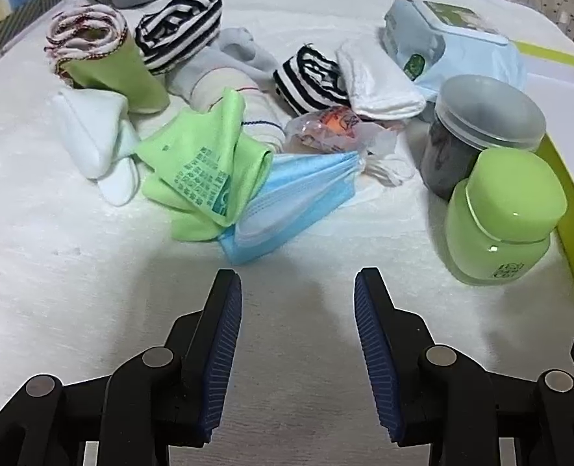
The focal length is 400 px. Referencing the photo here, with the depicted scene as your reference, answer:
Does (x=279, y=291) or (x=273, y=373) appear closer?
(x=273, y=373)

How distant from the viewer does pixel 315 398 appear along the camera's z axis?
0.16m

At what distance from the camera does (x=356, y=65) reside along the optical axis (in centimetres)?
25.7

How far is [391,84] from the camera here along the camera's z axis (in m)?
0.24

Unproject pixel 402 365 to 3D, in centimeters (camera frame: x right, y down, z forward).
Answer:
(2.5, 2.9, 8.2)

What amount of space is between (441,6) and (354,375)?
0.991 feet

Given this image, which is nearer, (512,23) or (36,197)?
(36,197)

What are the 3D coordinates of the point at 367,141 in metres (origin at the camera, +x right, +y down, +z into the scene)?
(0.045, -0.050, 0.216)

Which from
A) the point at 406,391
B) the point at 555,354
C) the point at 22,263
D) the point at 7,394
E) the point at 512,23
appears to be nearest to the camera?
the point at 406,391

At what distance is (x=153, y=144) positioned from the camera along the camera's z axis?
0.687 ft

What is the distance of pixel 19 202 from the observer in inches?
8.69

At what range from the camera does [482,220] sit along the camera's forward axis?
169mm

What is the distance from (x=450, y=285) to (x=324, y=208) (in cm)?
8.0

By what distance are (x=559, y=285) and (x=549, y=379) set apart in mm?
164

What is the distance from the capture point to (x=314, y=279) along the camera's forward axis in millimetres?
200

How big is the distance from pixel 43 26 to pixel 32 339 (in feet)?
1.40

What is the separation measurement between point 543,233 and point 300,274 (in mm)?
122

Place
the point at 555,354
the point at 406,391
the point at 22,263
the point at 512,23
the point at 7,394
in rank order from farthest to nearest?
the point at 512,23 → the point at 22,263 → the point at 555,354 → the point at 7,394 → the point at 406,391

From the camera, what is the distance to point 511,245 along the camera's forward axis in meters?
0.17

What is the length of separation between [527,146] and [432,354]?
0.16 meters

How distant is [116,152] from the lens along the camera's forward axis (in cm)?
21.7

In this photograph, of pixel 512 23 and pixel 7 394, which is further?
pixel 512 23

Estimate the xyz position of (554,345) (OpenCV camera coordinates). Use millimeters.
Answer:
(141, 65, 173)
